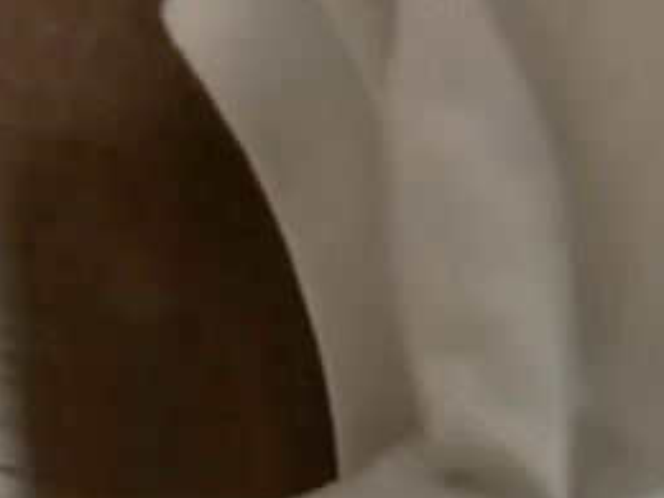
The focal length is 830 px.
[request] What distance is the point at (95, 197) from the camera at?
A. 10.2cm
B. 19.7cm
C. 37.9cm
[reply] A.
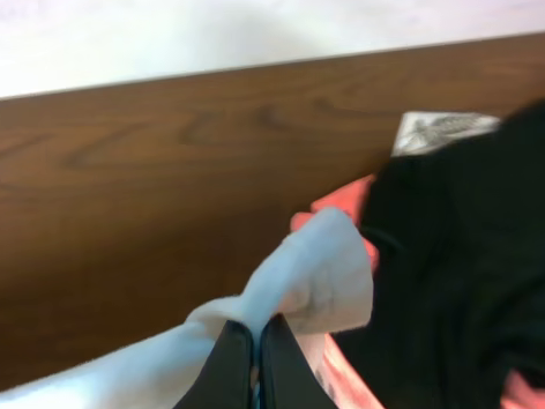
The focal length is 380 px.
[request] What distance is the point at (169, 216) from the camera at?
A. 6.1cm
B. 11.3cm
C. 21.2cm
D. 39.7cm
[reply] D.
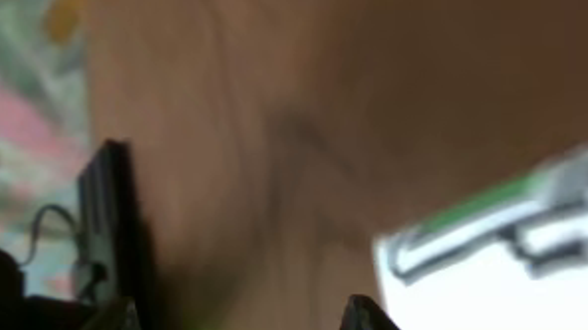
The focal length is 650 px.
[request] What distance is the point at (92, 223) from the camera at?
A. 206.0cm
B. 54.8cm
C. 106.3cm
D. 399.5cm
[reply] B.
